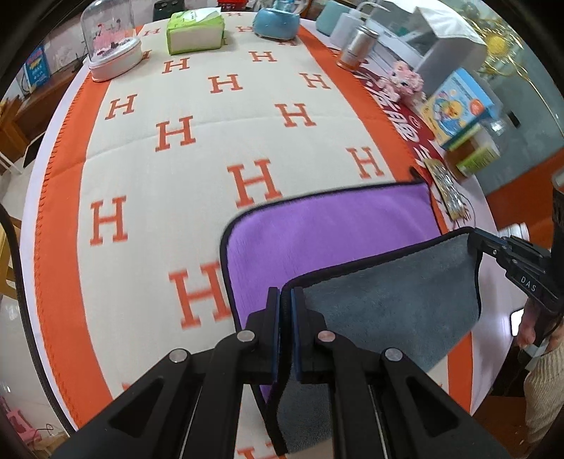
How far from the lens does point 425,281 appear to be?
0.16m

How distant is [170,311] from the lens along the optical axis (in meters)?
0.15

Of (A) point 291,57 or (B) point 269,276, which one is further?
(A) point 291,57

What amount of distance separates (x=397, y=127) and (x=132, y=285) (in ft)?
1.43

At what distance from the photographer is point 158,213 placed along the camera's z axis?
0.17 metres

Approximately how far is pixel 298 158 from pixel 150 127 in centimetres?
17.7

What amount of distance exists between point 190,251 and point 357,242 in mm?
153

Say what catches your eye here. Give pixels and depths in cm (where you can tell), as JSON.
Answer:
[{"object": "dome jar", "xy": [112, 46]}, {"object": "green tissue pack", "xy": [193, 32]}, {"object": "towel", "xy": [328, 229], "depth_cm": 19.8}]

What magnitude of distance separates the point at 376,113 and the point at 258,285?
33.2 centimetres

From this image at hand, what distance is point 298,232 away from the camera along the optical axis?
190 mm

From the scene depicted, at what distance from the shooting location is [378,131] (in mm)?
280

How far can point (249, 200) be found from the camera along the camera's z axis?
195mm

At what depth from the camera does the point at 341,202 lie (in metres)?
0.21

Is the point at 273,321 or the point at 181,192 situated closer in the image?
the point at 273,321

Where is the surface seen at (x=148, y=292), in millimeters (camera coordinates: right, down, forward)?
(-108, 43, 151)

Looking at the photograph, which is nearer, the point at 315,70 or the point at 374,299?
the point at 374,299

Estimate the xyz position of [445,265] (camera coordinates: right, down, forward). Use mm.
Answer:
(167, 27, 173)

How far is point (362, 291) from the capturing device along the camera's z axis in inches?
5.53
